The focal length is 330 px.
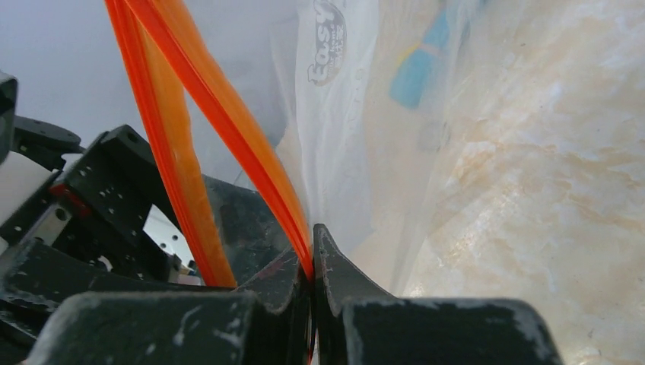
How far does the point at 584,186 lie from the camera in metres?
0.260

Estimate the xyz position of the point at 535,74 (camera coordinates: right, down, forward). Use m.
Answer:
(0.204, -0.106, 0.313)

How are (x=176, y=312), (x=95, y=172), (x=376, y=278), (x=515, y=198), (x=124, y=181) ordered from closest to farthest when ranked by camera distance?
(x=176, y=312) → (x=95, y=172) → (x=124, y=181) → (x=515, y=198) → (x=376, y=278)

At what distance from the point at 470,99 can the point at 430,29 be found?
12.0 centimetres

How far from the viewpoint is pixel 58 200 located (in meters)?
0.151

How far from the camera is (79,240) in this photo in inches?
6.42

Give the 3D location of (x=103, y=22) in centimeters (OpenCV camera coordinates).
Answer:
(-33.2, -24.5, 49.0)

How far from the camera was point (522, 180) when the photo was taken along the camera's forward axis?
0.296m

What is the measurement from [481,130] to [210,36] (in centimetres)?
46.1

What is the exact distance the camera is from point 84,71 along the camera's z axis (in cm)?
51.7

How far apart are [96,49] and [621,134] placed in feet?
2.166

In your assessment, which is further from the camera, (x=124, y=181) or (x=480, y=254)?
(x=480, y=254)

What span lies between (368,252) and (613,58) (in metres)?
0.297

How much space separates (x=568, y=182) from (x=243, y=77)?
0.507m

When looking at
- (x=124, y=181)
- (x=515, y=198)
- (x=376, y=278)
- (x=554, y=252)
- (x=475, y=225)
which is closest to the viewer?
(x=124, y=181)

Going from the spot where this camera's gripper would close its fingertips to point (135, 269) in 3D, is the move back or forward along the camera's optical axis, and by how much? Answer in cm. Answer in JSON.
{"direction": "forward", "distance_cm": 2.8}

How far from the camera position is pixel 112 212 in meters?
0.169

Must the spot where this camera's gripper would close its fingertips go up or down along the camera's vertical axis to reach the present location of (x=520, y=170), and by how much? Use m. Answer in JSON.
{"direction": "up", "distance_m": 0.033}

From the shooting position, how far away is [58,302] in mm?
108

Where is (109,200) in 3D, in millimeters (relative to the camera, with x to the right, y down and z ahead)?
(-112, 8, 172)

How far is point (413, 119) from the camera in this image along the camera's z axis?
41.2 cm

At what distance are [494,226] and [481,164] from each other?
0.212 ft

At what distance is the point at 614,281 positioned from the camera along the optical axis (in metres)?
0.231

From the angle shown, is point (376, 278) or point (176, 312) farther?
point (376, 278)

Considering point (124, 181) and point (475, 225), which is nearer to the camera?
point (124, 181)

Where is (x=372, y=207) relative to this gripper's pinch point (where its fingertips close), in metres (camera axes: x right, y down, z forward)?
(0.068, 0.009, 0.276)

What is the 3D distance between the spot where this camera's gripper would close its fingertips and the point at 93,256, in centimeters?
11.8
